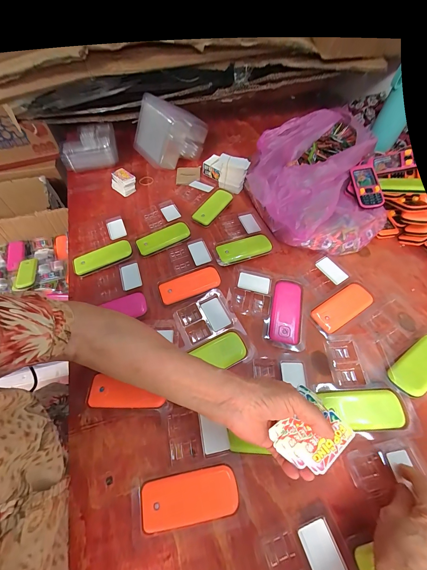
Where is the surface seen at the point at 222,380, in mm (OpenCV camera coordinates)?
(9, 97, 243)

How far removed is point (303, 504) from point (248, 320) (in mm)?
227

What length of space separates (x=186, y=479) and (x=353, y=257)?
45.0 cm

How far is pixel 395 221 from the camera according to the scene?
49.3 centimetres

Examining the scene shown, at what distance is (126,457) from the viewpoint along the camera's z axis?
0.973 feet

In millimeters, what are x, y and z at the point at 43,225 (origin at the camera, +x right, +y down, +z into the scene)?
(-511, -179, 715)

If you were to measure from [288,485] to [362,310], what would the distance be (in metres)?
0.27

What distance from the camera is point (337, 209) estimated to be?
424mm

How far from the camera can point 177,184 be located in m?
0.57

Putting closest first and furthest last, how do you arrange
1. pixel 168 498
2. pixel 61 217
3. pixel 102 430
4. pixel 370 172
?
pixel 168 498, pixel 102 430, pixel 370 172, pixel 61 217

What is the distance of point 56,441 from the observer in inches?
9.30

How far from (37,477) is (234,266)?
361 mm

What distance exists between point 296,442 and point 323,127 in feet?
2.03

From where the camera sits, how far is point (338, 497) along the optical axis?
0.27m

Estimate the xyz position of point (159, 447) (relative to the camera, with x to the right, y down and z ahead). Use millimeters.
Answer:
(-69, 204, 300)

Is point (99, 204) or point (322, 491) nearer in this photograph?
point (322, 491)

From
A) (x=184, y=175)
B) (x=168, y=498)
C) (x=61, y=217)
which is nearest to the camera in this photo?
(x=168, y=498)

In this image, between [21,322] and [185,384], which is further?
[185,384]

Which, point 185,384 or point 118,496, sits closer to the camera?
point 185,384

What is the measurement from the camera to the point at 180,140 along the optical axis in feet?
1.79

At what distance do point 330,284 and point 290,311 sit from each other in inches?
4.06

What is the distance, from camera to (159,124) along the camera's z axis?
1.723 ft

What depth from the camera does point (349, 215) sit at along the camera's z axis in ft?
1.44
